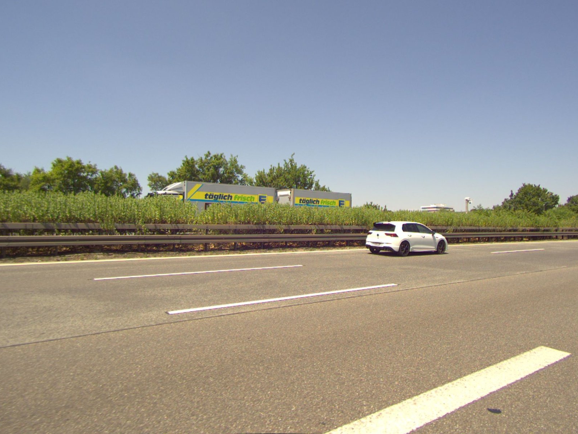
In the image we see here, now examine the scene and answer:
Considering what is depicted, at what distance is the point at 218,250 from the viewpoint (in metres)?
14.4

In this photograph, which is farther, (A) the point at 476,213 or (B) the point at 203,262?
(A) the point at 476,213

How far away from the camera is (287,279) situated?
8276 millimetres

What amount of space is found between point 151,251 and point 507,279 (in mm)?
11131

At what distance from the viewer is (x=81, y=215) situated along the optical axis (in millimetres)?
12020

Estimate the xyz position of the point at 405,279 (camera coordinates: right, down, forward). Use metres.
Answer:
(2.85, 1.48, 8.83)

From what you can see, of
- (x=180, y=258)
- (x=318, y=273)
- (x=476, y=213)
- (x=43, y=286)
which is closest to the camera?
(x=43, y=286)

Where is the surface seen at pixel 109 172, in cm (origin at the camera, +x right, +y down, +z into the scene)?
(-1640, -390, 3197)

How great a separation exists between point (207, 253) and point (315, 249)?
16.5ft

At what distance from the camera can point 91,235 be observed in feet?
38.7

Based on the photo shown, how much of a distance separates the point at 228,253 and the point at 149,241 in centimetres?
319

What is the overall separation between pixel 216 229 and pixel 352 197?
2170cm

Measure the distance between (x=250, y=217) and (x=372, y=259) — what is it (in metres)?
5.74

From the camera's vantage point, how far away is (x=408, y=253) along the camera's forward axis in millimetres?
15178

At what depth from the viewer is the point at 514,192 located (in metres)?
77.0

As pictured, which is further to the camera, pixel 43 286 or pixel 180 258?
pixel 180 258

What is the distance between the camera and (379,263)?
11.8m

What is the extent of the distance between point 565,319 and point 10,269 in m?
11.6

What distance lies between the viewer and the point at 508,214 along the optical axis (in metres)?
31.1

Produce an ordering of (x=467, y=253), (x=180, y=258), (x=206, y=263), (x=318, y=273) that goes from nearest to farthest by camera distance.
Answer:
(x=318, y=273)
(x=206, y=263)
(x=180, y=258)
(x=467, y=253)

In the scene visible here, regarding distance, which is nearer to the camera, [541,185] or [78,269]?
[78,269]

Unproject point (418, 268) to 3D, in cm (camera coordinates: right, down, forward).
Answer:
(390, 149, 1084)

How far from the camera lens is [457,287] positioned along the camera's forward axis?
26.0 feet
